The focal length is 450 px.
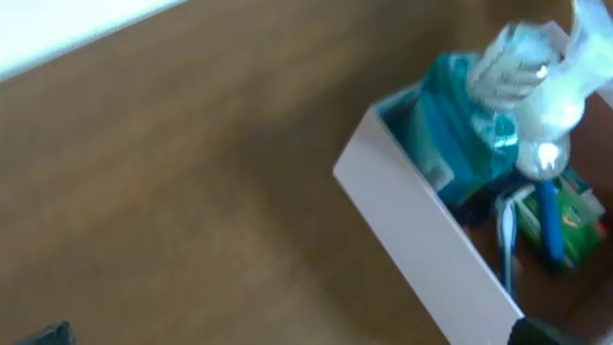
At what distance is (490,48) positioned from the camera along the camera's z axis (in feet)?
0.753

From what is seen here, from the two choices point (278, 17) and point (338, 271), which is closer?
point (338, 271)

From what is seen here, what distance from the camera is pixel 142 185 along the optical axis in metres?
0.341

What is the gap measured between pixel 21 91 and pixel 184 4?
165mm

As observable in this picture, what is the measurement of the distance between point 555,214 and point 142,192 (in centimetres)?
32.1

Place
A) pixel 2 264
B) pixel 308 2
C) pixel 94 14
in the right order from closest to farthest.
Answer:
pixel 2 264
pixel 94 14
pixel 308 2

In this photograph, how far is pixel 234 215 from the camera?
1.122ft

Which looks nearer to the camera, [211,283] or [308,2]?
[211,283]

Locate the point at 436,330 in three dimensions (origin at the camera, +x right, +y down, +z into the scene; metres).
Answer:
(0.096, 0.117, 0.328)

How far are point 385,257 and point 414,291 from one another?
1.31 inches

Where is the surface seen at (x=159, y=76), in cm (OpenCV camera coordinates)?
(-12.8, -8.3, 38.8)

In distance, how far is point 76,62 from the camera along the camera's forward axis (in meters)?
0.381

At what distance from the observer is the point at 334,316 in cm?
32.0

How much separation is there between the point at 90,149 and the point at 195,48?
0.131 meters

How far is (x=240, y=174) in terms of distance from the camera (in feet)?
1.178

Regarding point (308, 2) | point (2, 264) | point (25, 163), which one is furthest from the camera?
point (308, 2)

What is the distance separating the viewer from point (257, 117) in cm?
38.6

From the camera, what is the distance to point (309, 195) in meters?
0.361

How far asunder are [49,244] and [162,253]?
79mm

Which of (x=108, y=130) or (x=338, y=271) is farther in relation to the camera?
(x=108, y=130)

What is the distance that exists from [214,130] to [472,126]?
0.208 m

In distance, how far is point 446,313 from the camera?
31.2cm

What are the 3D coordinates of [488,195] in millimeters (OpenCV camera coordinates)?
(150, 19, 373)
